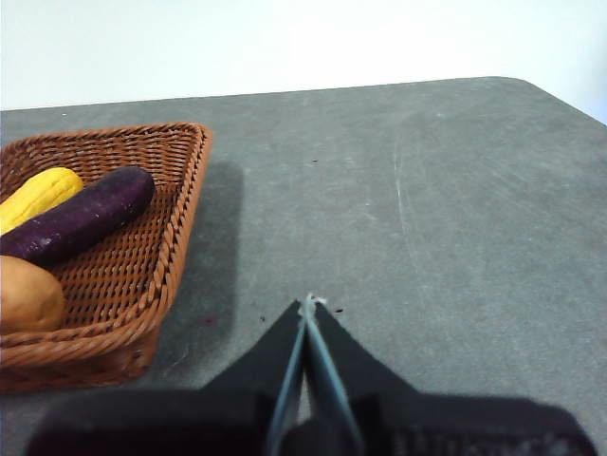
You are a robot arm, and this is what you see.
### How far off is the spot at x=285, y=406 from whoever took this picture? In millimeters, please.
I'd estimate 86 mm.

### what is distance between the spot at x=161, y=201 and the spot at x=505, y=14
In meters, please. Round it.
Best guess: 0.62 m.

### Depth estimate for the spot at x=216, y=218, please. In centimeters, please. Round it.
Depth: 40 cm.

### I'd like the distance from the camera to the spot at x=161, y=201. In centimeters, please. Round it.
Estimated at 41 cm.

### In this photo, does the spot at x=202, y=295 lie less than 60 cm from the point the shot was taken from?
yes

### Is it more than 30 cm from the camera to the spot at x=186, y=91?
yes

